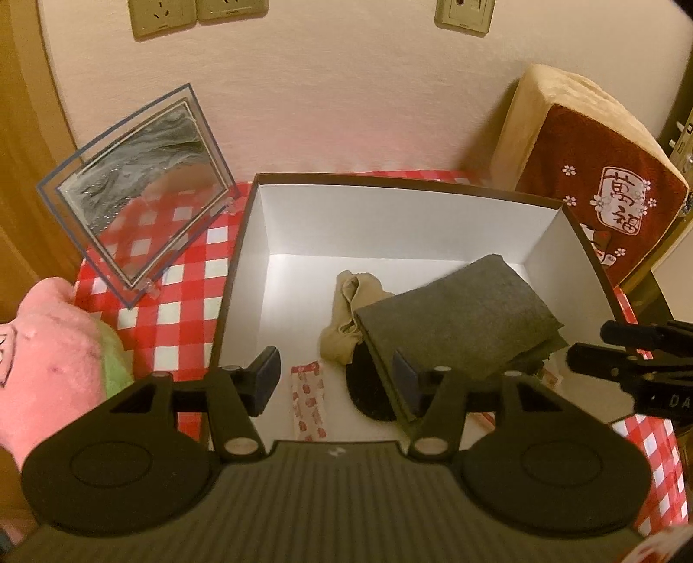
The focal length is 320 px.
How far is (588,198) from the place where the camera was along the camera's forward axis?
0.936ft

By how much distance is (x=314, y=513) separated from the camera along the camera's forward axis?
0.043m

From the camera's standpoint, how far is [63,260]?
0.316 meters

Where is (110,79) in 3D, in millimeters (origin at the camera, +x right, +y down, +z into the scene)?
(-296, -258, 286)

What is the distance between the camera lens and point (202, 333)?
12.34 inches

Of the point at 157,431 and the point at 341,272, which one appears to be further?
the point at 341,272

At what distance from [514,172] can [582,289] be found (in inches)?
6.42

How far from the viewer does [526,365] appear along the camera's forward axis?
0.874 ft

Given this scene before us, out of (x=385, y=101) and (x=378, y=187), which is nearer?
(x=378, y=187)

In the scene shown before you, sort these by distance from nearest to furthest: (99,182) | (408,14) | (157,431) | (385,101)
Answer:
(157,431) → (99,182) → (408,14) → (385,101)

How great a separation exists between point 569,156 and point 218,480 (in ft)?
1.268

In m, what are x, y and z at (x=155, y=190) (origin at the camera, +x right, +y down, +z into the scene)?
(-0.205, -0.097, 0.316)

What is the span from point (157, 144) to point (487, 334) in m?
0.402

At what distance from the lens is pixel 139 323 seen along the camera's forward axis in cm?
31.1

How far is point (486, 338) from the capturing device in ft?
0.923

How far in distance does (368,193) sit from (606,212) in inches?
11.62

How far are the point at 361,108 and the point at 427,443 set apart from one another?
1.457 feet

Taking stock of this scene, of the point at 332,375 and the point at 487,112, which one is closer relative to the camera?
the point at 332,375

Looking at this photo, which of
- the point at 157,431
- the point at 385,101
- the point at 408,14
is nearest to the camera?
the point at 157,431

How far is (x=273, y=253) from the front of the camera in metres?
0.375

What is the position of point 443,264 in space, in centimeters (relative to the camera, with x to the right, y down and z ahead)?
(13.0, -1.4, 38.0)

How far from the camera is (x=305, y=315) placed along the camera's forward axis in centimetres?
33.2

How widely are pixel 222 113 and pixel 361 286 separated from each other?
29.6 cm
